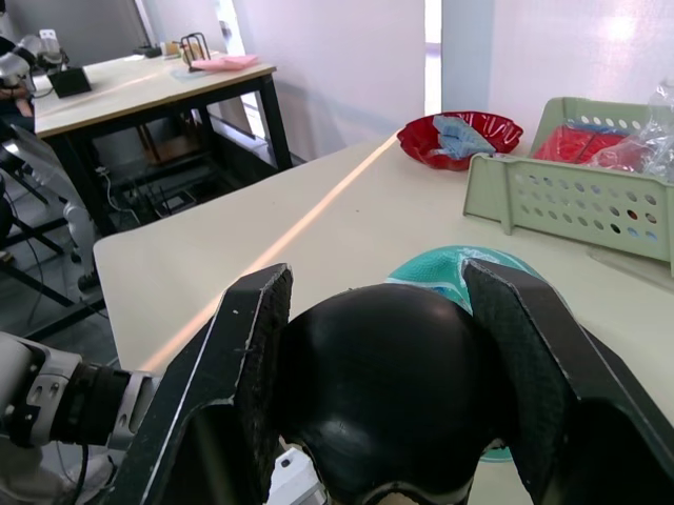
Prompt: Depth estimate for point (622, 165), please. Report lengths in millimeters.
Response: ~478 mm

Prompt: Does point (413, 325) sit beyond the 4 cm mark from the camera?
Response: yes

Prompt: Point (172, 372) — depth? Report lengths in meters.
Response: ~0.061 m

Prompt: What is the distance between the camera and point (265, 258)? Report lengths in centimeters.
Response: ~63.3 cm

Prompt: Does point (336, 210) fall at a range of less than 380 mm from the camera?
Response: no

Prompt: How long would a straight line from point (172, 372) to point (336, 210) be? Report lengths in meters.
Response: ~0.657 m

